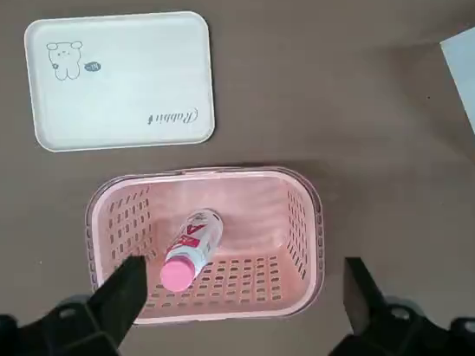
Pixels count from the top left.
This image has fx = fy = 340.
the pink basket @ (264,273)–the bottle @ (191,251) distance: 15.9 centimeters.
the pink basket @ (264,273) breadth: 20.0 centimeters.
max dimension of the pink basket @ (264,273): 29.8 centimeters.
